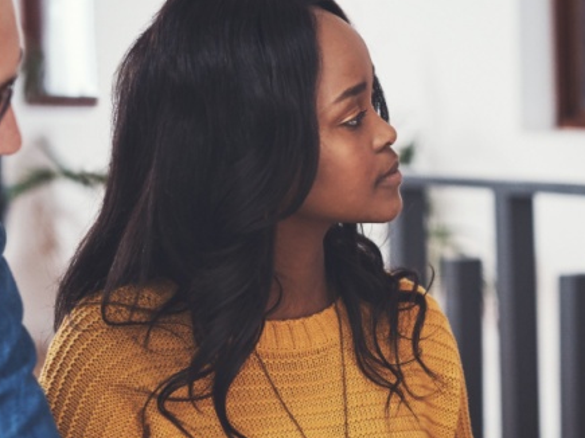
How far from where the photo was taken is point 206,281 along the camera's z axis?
1971 mm

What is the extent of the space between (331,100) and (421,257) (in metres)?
2.02

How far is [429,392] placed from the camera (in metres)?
2.10

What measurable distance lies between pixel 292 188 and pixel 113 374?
0.91 feet

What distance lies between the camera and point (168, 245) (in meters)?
1.97

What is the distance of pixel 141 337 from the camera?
1919 millimetres

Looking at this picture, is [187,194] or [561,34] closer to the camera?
[187,194]

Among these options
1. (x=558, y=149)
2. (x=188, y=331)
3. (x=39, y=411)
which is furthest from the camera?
(x=558, y=149)

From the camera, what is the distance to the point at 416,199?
158 inches

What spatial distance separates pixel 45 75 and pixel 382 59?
238 centimetres

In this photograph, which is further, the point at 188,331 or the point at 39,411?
the point at 188,331

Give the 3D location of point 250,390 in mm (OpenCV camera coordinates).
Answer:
(-44, 180, 1968)

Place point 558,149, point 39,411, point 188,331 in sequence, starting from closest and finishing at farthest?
point 39,411
point 188,331
point 558,149

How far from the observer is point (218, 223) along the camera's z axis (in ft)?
6.51

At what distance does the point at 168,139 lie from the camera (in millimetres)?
1978

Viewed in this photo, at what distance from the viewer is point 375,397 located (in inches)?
80.5

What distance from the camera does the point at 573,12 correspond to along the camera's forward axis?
565 centimetres

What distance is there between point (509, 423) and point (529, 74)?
81.4 inches

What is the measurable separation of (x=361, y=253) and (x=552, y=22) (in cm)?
361

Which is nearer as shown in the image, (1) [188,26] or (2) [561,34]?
(1) [188,26]

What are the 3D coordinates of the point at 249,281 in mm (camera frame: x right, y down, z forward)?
(-45, 66, 1984)

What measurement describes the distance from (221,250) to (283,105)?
17 cm

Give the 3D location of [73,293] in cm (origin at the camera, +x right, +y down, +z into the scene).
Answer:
(-23, 8, 202)
